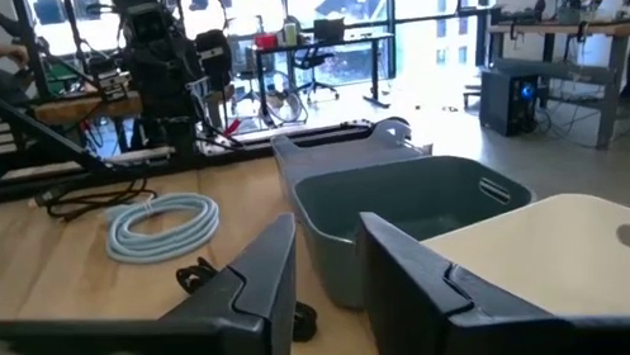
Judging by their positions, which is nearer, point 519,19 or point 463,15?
point 519,19

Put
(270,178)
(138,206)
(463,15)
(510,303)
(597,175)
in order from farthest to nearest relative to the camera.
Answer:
(463,15) > (597,175) > (270,178) > (138,206) > (510,303)

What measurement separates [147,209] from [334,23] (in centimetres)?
342.2

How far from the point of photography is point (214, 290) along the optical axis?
0.067m

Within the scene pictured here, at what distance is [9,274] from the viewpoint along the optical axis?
45.0 centimetres

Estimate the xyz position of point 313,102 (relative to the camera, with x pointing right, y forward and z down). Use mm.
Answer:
(-19, 4257, -776)

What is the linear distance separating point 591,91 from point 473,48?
5.040ft

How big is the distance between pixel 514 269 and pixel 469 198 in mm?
134

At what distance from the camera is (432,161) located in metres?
0.484

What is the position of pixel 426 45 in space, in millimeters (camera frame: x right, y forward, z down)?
(1169, 4384, -1397)

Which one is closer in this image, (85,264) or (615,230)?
(615,230)

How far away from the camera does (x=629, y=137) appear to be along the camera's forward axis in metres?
3.020

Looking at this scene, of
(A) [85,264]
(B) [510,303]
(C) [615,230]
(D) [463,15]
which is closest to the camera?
(B) [510,303]

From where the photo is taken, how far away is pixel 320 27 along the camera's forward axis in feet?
12.010

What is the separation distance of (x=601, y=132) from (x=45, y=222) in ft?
10.896

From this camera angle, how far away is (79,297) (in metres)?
0.405

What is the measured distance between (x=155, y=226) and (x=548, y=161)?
9.142 ft

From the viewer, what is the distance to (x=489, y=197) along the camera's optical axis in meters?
0.447

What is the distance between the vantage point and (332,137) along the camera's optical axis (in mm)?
790

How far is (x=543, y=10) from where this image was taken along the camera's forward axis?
345.9 cm

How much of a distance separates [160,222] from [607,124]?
3221 mm

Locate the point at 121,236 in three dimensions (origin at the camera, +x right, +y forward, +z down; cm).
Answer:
(-23.6, 49.5, 7.1)
